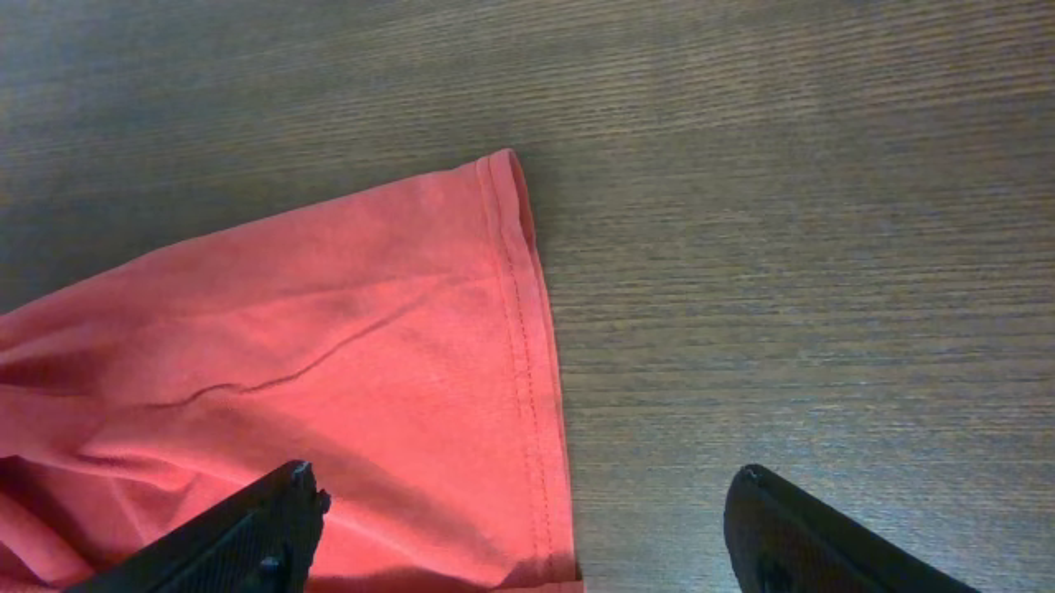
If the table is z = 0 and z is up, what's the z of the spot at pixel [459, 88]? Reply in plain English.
Measured up from the table, the spot at pixel [459, 88] is at 0.0 cm.
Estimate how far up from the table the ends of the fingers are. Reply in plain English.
The tool tip's height over the table is 10.9 cm.
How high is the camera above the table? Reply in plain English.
The lens's height over the table is 20.6 cm.
